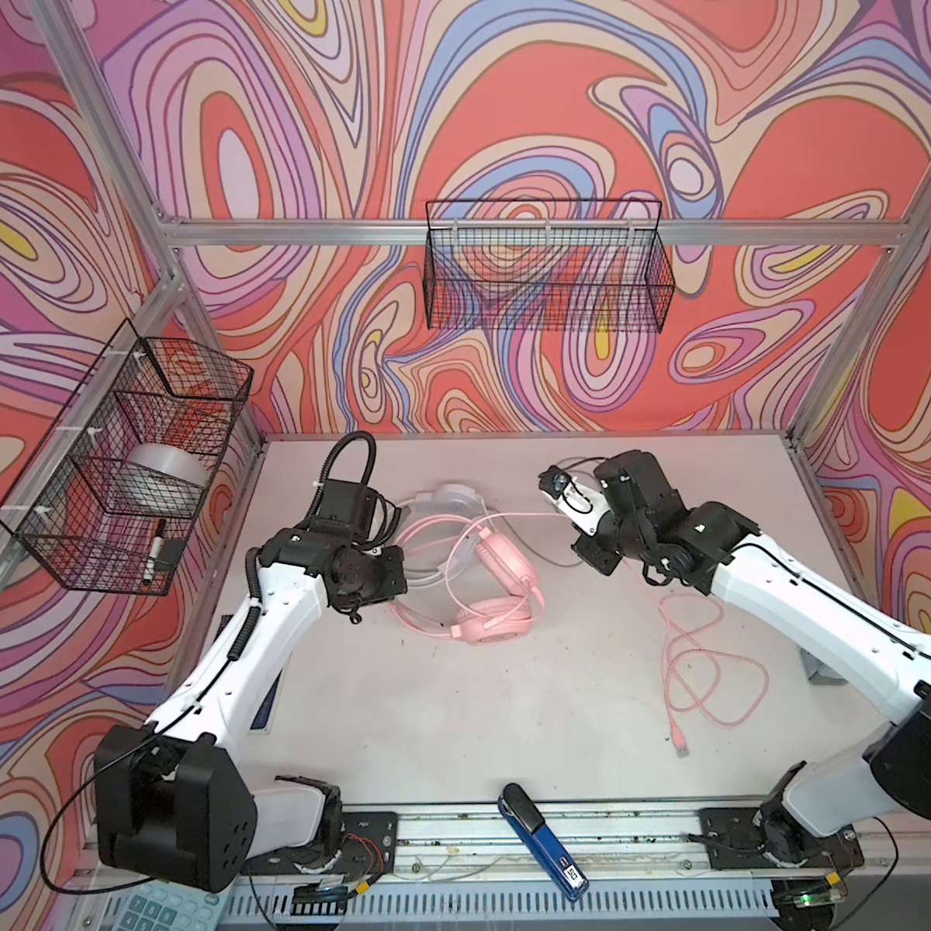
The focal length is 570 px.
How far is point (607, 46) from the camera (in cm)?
77.6
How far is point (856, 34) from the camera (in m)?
0.765
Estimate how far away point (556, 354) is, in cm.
114.3
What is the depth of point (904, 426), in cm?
95.6
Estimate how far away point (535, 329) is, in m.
1.106
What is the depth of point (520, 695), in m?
0.877
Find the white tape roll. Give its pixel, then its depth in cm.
(151, 476), 71.1 cm
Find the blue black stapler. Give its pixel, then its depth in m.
(561, 865), 0.693 m
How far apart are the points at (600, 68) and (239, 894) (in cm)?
118.5
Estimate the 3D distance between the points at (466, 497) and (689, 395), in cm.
54.7
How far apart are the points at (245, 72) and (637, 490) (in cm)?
77.9
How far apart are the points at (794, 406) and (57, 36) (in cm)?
136.5
